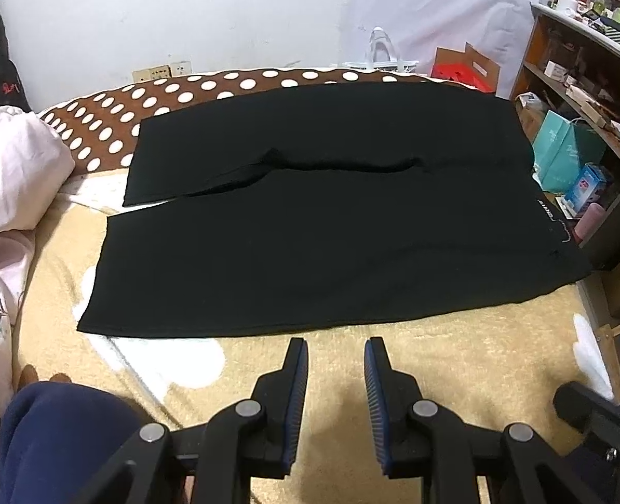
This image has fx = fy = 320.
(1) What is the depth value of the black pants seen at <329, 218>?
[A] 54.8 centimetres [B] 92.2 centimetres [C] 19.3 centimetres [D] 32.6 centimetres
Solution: D
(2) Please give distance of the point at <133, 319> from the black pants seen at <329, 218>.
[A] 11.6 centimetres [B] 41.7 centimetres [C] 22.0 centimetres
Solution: C
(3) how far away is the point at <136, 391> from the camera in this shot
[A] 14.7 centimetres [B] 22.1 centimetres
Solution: B
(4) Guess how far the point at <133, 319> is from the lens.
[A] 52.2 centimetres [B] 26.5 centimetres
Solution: B
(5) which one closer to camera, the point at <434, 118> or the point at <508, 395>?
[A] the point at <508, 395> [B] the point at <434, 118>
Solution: A
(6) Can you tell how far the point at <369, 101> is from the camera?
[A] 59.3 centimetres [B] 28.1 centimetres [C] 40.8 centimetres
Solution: C
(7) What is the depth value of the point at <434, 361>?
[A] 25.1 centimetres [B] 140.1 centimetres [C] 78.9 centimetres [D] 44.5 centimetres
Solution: A
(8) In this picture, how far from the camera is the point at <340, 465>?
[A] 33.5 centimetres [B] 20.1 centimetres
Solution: B
